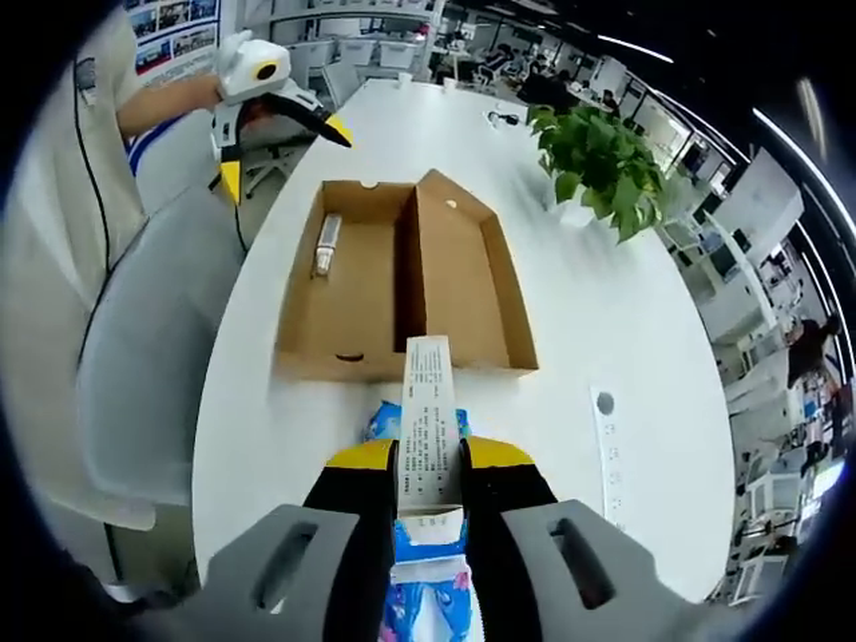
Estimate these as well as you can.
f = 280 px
1. Jaw opening for the slim white carton? In cm, please. A rough figure will do.
3cm
2. How far into the scene is the slim white carton, counting from the camera? In cm, please. A rough figure will do.
13cm
